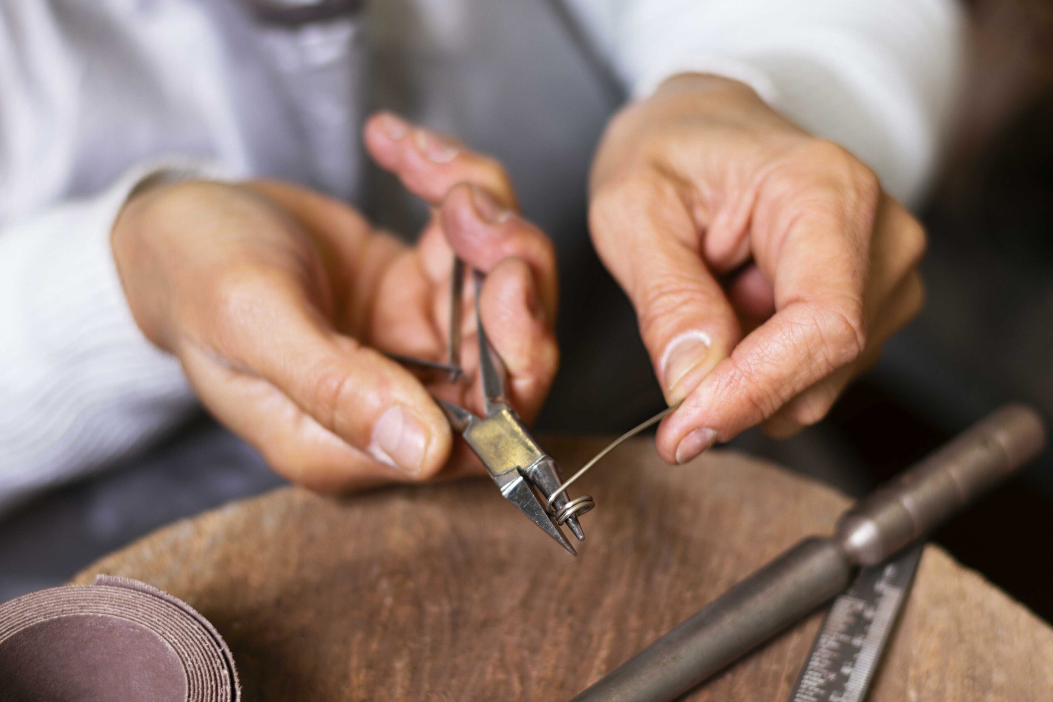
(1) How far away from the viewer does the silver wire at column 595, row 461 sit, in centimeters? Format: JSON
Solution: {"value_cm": 30.6}
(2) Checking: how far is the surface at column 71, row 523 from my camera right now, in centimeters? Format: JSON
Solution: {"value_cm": 45.0}
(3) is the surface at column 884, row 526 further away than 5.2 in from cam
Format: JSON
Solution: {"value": true}
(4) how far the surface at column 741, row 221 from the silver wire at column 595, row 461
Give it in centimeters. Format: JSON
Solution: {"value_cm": 10.5}
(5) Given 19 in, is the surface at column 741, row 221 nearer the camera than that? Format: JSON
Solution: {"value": true}
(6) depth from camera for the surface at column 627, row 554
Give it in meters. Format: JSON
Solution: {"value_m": 0.342}
